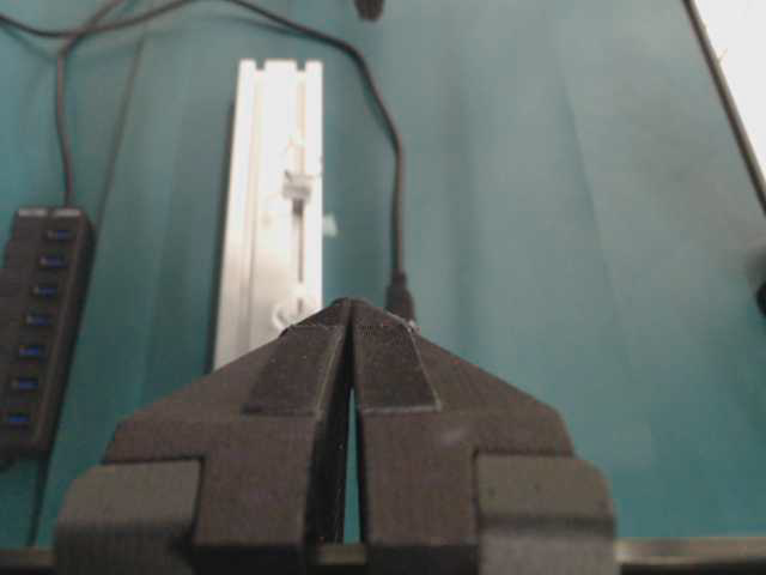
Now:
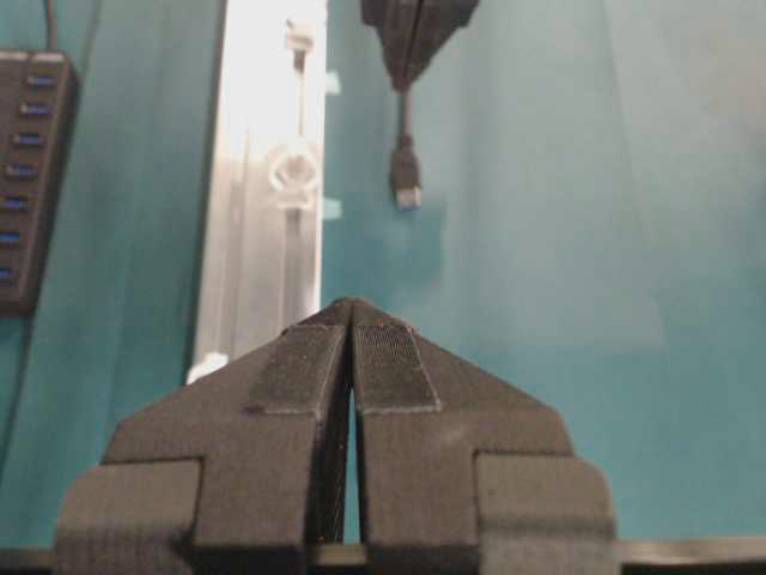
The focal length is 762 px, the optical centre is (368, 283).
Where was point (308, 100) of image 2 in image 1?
[307, 244]
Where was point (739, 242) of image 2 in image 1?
[721, 361]
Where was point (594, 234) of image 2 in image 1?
[582, 359]
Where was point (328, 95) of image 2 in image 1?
[326, 238]
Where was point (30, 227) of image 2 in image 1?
[48, 373]
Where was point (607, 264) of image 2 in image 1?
[597, 388]
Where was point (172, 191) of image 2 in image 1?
[181, 334]
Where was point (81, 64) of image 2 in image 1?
[96, 219]
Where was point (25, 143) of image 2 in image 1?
[44, 293]
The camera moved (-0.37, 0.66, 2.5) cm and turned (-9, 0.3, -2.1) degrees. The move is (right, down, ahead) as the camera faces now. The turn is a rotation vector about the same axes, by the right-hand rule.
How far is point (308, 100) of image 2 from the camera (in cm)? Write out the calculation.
Match in image 1: (307, 244)
Lens distortion: small
Corrected for the turn = (307, 244) rotated by (9, -0.3, 2.1) degrees = (305, 120)
Parallax in y = 120 − 100 = 20 px
Pixels from centre = 120 − 283 = -163 px
Depth = (focal length × move down − pixels from centre × move ahead) ÷ parallax = (762 × 0.66 − (-163) × 2.5) ÷ 20 = (502.92 − (-407.5)) ÷ 20 = 910.42 ÷ 20 = 45.5 cm
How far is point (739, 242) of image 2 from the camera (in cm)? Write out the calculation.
Match in image 1: (721, 361)
Lens distortion: small
Corrected for the turn = (721, 361) rotated by (9, -0.3, 2.1) degrees = (714, 254)
Parallax in x = 714 − 739 = -25 px
Pixels from centre = 714 − 368 = 346 px
Depth = (focal length × move right − pixels from centre × move ahead) ÷ parallax = (762 × (-0.37) − 346 × 2.5) ÷ (-25) = (-281.94 − 865) ÷ (-25) = -1146.94 ÷ (-25) = 45.9 cm
